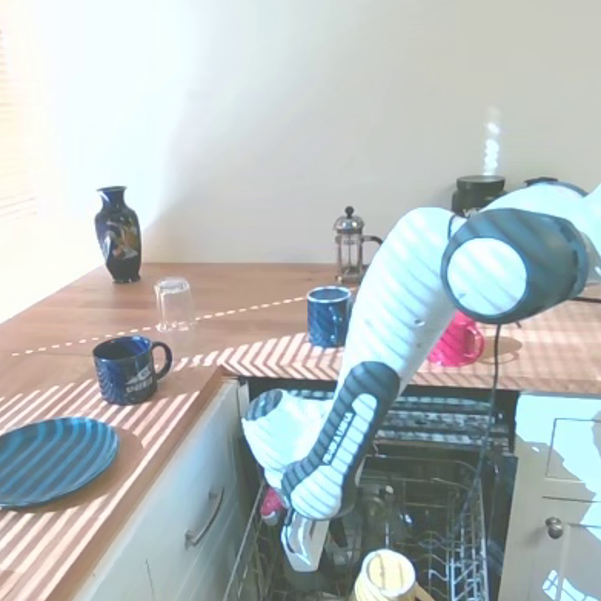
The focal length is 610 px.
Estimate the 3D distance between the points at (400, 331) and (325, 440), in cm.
16.3
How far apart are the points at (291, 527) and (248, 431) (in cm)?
16.0
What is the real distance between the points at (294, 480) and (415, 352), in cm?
22.8
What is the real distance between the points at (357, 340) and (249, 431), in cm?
24.7
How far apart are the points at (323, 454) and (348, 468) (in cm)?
3.4
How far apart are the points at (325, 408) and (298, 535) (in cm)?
19.4
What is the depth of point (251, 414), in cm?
87.4
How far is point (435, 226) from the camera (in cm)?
62.4
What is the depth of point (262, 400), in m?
0.890
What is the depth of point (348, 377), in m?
0.701
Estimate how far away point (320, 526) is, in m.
0.953
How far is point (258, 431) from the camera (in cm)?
86.2
